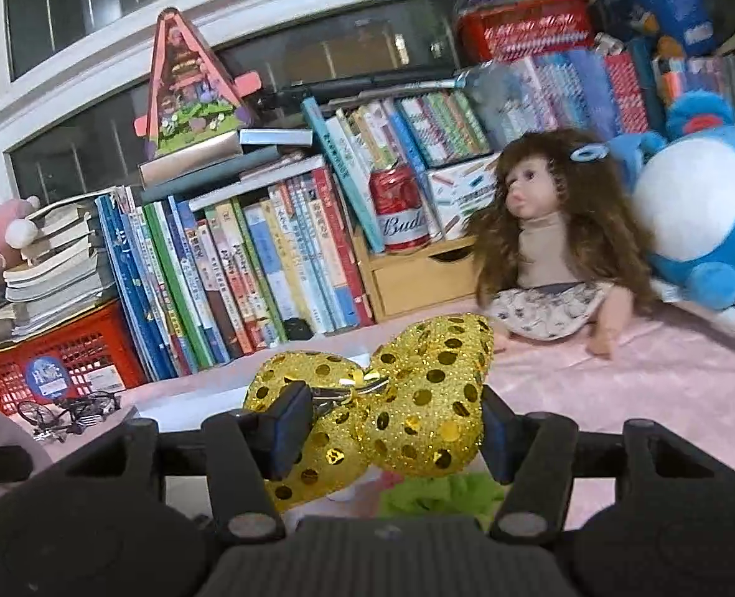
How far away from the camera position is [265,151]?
0.606 m

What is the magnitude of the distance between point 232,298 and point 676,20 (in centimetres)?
79.9

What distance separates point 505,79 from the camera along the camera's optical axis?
530 millimetres

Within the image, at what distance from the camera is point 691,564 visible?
40mm

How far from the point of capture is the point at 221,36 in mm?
699

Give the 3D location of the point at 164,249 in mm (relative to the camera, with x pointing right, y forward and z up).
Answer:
(-296, 629, 69)

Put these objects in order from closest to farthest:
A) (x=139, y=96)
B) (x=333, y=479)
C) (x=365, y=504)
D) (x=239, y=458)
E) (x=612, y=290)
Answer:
(x=239, y=458)
(x=333, y=479)
(x=365, y=504)
(x=612, y=290)
(x=139, y=96)

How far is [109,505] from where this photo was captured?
0.184 feet

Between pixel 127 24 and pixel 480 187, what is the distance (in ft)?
2.325

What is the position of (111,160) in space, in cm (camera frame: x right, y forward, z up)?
(-55.8, 86.2, 29.0)

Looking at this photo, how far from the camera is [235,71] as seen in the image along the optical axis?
2.498 feet

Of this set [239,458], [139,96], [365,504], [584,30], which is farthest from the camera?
[139,96]

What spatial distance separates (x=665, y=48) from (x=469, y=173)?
0.386m

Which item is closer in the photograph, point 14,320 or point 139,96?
point 14,320

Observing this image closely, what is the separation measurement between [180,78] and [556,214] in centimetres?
59.4

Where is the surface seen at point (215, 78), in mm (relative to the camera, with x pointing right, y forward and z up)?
(-238, 632, 337)

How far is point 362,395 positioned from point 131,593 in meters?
0.100

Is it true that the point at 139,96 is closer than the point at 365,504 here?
No

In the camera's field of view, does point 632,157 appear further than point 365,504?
Yes

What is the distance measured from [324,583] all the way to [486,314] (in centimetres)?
47.7

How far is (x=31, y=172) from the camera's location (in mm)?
822

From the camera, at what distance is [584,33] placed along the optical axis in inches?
22.60

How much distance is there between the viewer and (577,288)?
1.463 ft
